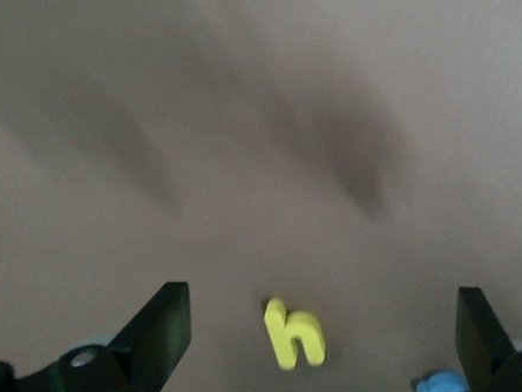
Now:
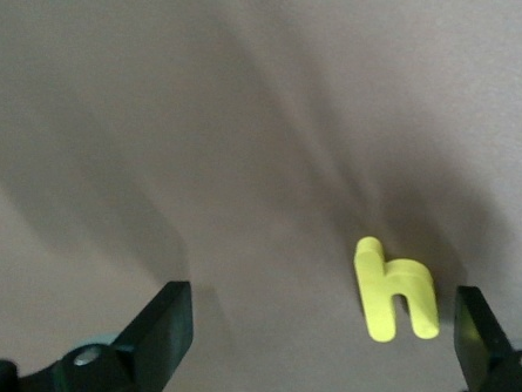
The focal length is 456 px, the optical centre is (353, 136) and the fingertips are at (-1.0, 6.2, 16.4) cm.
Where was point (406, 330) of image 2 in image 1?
[303, 362]
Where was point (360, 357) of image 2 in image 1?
[273, 381]
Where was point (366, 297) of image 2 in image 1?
[274, 339]
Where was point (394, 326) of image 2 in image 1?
[295, 359]
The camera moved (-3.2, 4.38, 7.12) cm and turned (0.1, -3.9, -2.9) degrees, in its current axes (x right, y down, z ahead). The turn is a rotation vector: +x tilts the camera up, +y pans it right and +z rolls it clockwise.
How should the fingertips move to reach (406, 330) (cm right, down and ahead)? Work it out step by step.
Match in image 1: (303, 362)
Lens distortion: small
Without the rotation = (303, 362) rotated by (-0.1, 3.9, 2.9) degrees = (323, 360)
Parallax in x = 323 - 406 = -83 px
Pixels from centre = 323 - 353 = -30 px
Depth = (focal length * move right - pixels from centre * move ahead) / parallax = (456 * (-3.2) - (-30) * 7.12) / (-83) = (-1459.2 - (-213.6)) / (-83) = -1245.6 / (-83) = 15.0 cm
Right of the camera = (x - centre x) * depth / focal length = (406 - 353) * 15.0 / 456 = 1.7 cm
Down from the camera = (y - centre y) * depth / focal length = (330 - 136) * 15.0 / 456 = 6.4 cm
From the fingertips = (right, down, depth) - fingertips = (1.7, 6.4, 15.0) - (-1.0, 6.2, 16.4) = (2.7, 0.2, -1.4) cm
Would closing now pinch that exact spot? maybe
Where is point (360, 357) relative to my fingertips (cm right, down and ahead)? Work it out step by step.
Match in image 1: (273, 381)
Lens distortion: small
Without the rotation = (273, 381) rotated by (-0.1, 3.9, 2.9) degrees = (292, 376)
Parallax in x = 292 - 360 = -68 px
Pixels from centre = 292 - 353 = -61 px
Depth = (focal length * move right - pixels from centre * move ahead) / parallax = (456 * (-3.2) - (-61) * 7.12) / (-68) = (-1459.2 - (-434.32)) / (-68) = -1024.88 / (-68) = 15.1 cm
Right of the camera = (x - centre x) * depth / focal length = (360 - 353) * 15.1 / 456 = 0.2 cm
Down from the camera = (y - centre y) * depth / focal length = (357 - 136) * 15.1 / 456 = 7.3 cm
From the fingertips = (right, down, depth) - fingertips = (0.2, 7.3, 15.1) - (-1.0, 6.2, 16.4) = (1.2, 1.1, -1.3) cm
Would closing now pinch that exact spot? maybe
